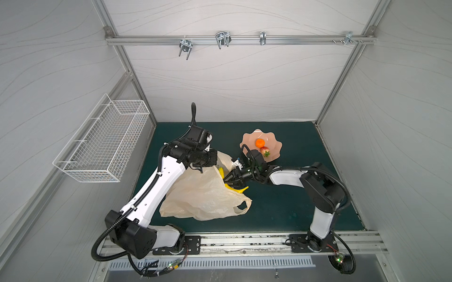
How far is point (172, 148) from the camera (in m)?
0.513
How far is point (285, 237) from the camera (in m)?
0.789
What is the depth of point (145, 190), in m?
0.437
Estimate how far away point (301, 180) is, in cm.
52.8
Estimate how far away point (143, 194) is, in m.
0.420
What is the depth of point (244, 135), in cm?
108.8
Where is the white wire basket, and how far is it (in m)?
(108, 138), 0.736 m
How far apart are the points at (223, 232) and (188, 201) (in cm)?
23.4
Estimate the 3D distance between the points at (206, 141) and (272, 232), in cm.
54.3
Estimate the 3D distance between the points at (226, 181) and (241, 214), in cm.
15.7
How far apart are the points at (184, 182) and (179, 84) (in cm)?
59.4
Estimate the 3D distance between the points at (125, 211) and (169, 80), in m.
0.809
